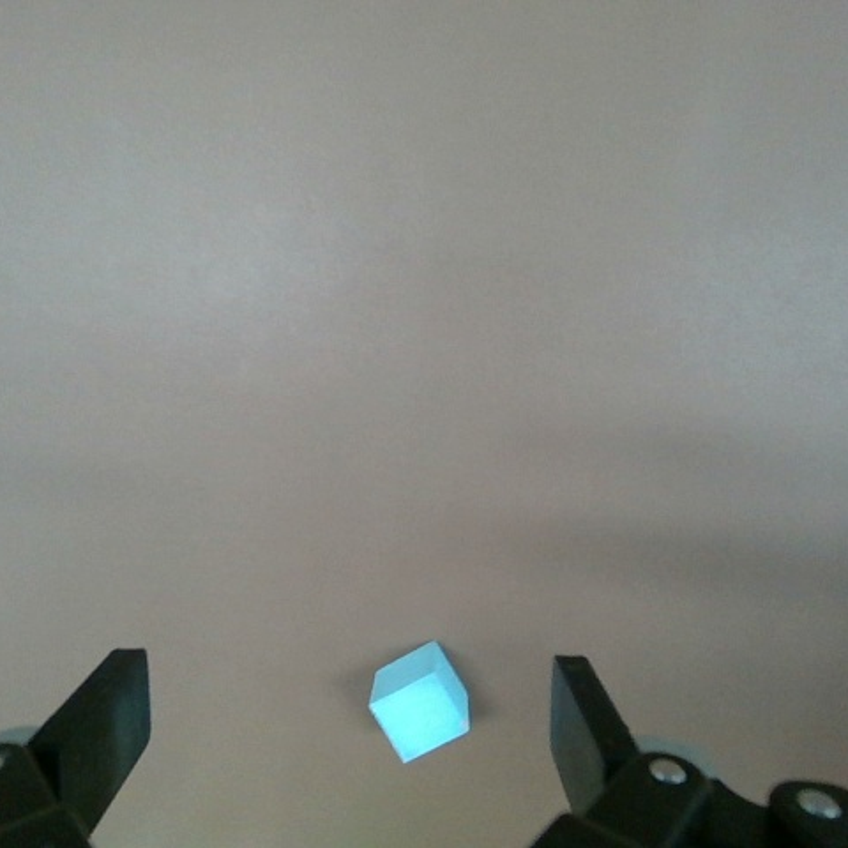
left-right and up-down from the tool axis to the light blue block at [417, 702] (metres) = 0.029 right, 0.190 down
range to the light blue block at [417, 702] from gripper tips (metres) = 0.420
